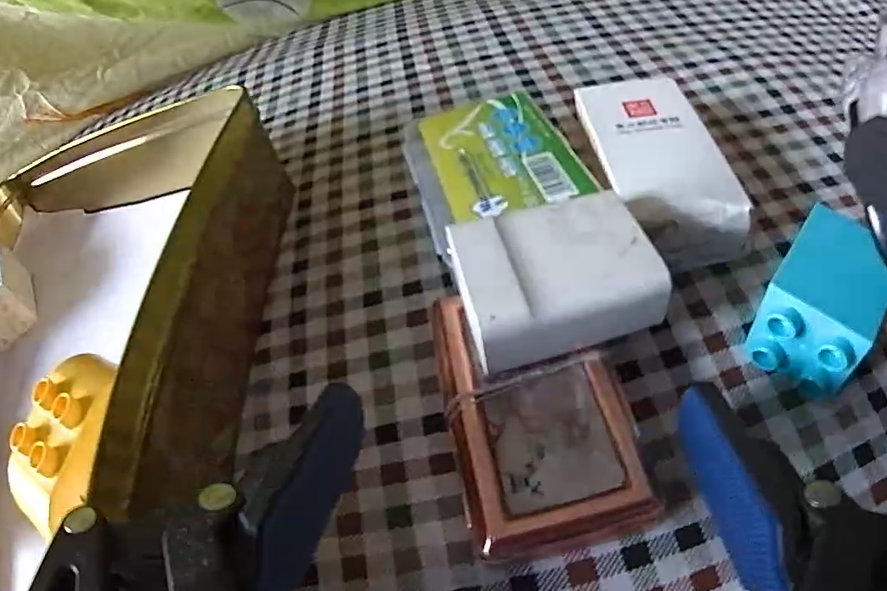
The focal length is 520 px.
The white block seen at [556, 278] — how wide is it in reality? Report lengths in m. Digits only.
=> 0.047
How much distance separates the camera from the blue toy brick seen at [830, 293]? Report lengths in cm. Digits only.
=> 11.3
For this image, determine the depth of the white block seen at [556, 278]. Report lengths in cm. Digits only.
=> 11.8
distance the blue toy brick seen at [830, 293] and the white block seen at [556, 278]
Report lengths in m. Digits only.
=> 0.069
